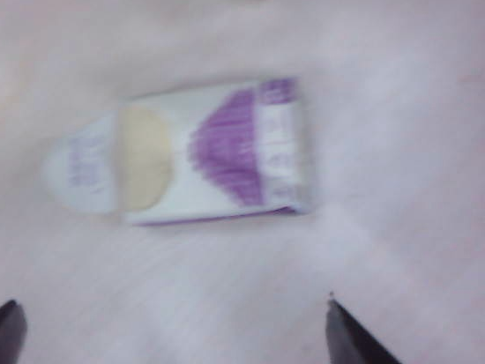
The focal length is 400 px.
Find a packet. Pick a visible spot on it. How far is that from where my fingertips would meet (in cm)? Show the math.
Where the fingertips would meet: pixel (171, 313), depth ≈ 9.5 cm
Packet: pixel (186, 157), depth ≈ 15.3 cm
Forward = object depth − fingertip depth = 15.3 − 9.5 = 5.8 cm
Right of the fingertips ≈ 0.0 cm
Down from the fingertips ≈ -3.6 cm
Distance = √(forward² + right² + down²) = √(5.8² + 0.0² + (-3.6)²) = 6.8 cm
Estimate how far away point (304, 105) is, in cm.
16.6
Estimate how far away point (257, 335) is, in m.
0.166
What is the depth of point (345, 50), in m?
0.162
